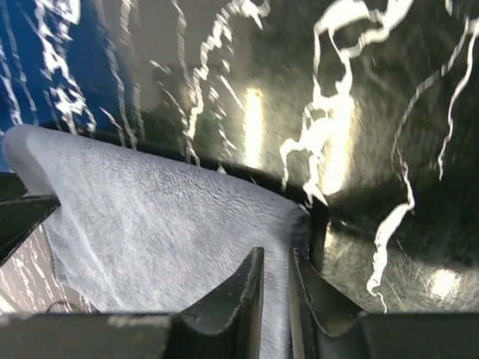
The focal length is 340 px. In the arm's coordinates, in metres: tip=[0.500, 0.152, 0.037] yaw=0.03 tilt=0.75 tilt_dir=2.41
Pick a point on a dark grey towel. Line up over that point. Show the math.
Dark grey towel: pixel (148, 232)
Spot straight below the gripper: (287, 245)
Error right in the picture ≈ -0.111 m
Error up in the picture ≈ -0.023 m (measured in the arm's xy plane; from this camera angle, the point appears above the landing spot)
Picture right, in the arm's axes = (cos(yaw), sin(yaw)) = (cos(0.03), sin(0.03)) = (1.000, 0.030)
Picture up, in the arm's axes = (-sin(yaw), cos(yaw)) = (-0.030, 1.000)
Move = error right × picture right + error up × picture up = -0.111 × (1.000, 0.030) + (-0.023) × (-0.030, 1.000) = (-0.110, -0.026) m
Target = tip + move = (0.500, 0.152) + (-0.110, -0.026) = (0.390, 0.126) m
Length of the move = √((-0.110)² + (-0.026)²) = 0.113 m
Lined up already (within 0.02 m)? 0.113 ≥ 0.02, so no
